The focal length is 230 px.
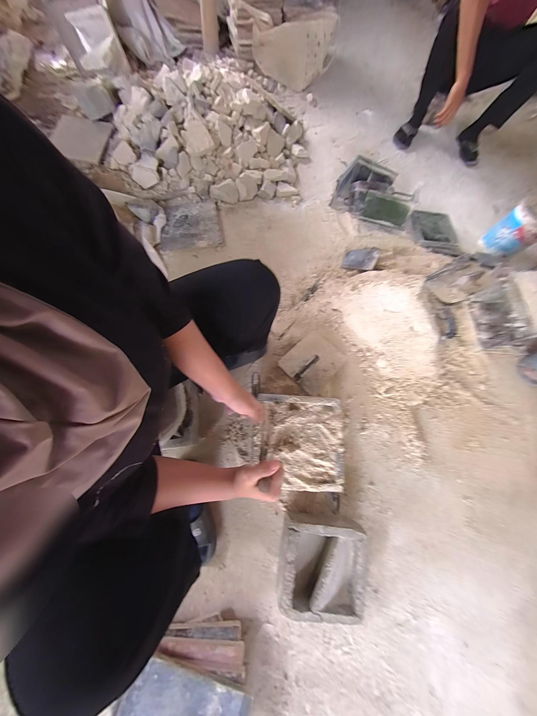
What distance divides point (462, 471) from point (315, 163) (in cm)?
144.2

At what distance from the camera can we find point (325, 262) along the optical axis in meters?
0.941

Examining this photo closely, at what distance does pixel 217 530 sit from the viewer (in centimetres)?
62.7

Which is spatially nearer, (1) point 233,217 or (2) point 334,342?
(2) point 334,342

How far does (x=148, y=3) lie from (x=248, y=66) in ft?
1.846

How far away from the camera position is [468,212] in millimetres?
1147

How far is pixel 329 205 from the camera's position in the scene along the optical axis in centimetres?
105.2

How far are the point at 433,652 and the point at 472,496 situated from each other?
40.5 cm

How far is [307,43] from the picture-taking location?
116.6cm

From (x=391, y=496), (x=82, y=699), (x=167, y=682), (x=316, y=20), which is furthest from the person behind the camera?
(x=316, y=20)

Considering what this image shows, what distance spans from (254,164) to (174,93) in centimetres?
41.0

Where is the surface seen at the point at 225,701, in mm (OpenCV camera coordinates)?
(-89, 702, 463)

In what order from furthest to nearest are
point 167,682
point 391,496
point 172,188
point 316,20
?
point 316,20, point 172,188, point 391,496, point 167,682

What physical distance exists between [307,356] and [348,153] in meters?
1.115

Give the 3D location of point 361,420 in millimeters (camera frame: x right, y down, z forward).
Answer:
(310, 210, 754)

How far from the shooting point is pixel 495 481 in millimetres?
721

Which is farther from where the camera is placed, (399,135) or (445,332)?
(399,135)

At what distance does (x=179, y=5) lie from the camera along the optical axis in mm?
1099

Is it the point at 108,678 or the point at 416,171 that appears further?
the point at 416,171

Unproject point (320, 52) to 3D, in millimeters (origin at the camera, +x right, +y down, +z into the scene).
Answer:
(274, -1621, 1199)

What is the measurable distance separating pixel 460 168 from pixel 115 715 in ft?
7.732

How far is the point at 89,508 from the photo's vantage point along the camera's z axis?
233 millimetres

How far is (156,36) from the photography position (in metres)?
1.205
